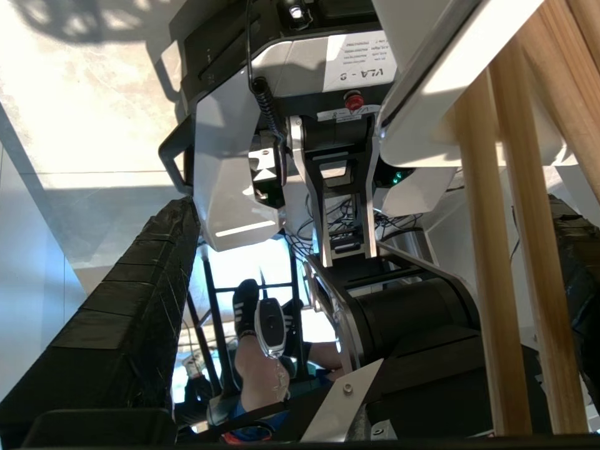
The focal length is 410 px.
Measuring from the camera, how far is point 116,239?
4.452ft

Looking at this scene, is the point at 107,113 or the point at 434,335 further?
the point at 107,113

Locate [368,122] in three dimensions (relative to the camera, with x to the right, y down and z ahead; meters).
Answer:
(0.120, -0.179, 0.705)

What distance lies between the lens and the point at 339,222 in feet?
2.83

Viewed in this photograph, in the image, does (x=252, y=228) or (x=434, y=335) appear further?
(x=252, y=228)

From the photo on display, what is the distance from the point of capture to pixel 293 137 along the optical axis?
0.71 metres

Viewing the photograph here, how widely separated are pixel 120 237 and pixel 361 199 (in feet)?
2.91

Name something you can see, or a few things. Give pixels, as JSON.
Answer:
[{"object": "chopsticks", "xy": [492, 265]}]

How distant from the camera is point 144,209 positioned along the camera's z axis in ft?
4.00

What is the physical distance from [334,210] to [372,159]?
0.14 m

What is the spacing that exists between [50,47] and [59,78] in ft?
0.23

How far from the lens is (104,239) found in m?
1.34

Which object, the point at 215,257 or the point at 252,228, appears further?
the point at 215,257

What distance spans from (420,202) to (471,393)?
61.5 cm

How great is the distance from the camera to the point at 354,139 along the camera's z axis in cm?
73.7

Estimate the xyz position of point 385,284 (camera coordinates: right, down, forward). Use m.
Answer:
(0.137, 0.094, 0.637)

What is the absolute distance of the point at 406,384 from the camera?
408 mm

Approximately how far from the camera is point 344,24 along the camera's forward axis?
484mm
